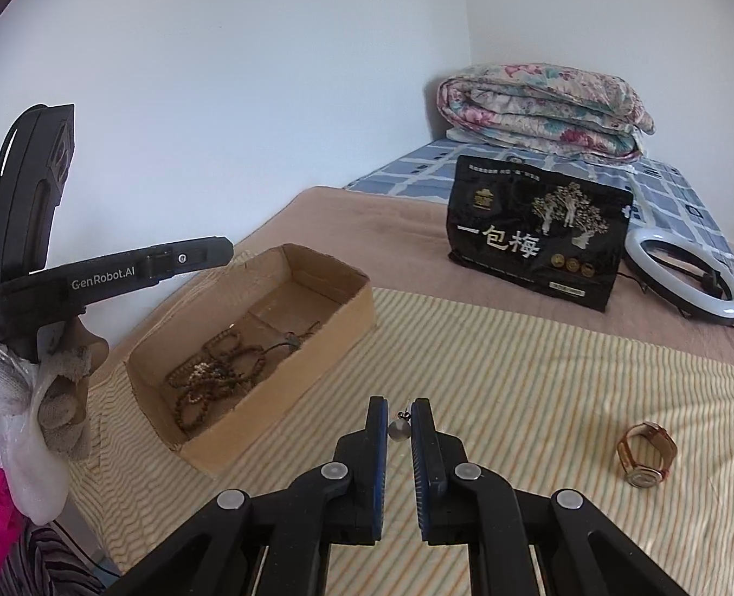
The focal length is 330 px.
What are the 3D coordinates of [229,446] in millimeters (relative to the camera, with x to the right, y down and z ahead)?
(-123, 126, 253)

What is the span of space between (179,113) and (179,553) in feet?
1.971

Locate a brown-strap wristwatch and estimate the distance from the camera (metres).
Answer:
[646,454], 0.192 metres

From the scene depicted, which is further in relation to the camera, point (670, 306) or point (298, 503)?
point (670, 306)

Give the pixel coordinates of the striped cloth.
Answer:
(524, 365)

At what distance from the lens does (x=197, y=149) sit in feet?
1.599

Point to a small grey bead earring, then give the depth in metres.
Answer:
(400, 428), 0.117 metres

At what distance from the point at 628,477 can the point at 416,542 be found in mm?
184

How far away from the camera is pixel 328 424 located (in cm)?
28.8

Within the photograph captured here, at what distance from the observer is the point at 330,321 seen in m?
0.304

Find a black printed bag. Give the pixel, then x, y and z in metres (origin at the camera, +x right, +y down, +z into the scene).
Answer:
(539, 235), at (0.210, -0.080, 0.368)

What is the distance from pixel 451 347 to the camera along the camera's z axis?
33.7cm

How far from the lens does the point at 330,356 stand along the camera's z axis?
32.7 cm

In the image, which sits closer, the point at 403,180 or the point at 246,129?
the point at 246,129

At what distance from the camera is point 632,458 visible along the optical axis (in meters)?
0.181

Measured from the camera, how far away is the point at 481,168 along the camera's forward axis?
1.279 feet

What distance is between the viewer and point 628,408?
233 millimetres

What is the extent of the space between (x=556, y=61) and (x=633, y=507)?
1600mm

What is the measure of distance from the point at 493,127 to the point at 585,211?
0.827m

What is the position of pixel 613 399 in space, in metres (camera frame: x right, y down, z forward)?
(0.237, 0.095, 0.246)

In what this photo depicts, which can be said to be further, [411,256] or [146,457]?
[411,256]

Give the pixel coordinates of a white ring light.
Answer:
(686, 272)
